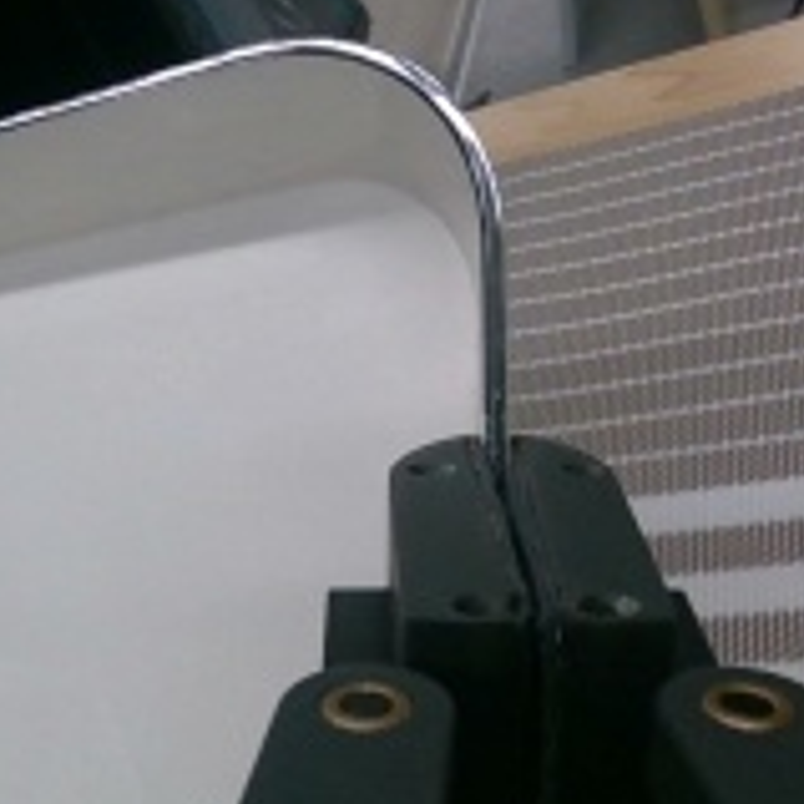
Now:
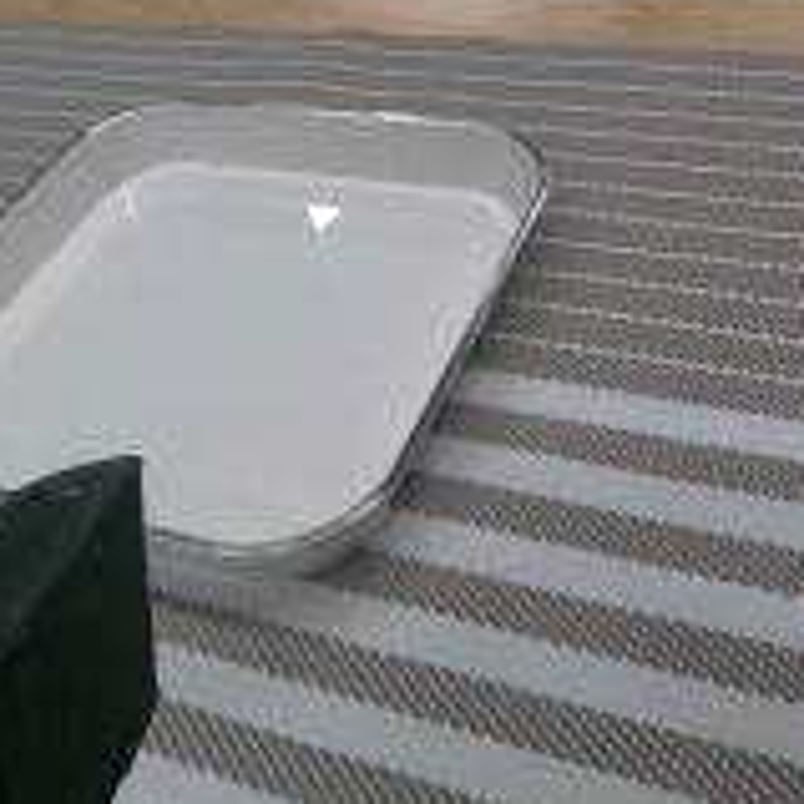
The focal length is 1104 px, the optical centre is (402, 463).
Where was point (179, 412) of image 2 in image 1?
hidden
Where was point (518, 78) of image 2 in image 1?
[586, 185]
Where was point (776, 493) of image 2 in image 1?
out of view
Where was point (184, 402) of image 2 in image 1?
hidden
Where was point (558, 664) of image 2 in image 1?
out of view
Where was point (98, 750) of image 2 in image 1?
on the gripper
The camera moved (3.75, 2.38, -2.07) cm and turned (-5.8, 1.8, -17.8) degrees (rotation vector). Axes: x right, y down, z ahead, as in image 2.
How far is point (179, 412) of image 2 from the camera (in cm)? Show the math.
In image 1: hidden, so can't triangulate
Depth by eye ≈ 27.3 cm
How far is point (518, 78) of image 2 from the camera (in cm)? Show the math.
In image 1: (586, 185)
Lens distortion: small
Corrected for the turn = (586, 185) rotated by (5.8, -1.8, 17.8) degrees = (651, 133)
Parallax in x = 651 - 518 = 133 px
Pixels from centre = 651 - 402 = 249 px
Depth = (focal length · move right - pixels from centre · move ahead) / parallax = (1104 · 3.75 - 249 · (-2.07)) / 133 = (4140 - (-515.43)) / 133 = 4655.43 / 133 = 35.0 cm
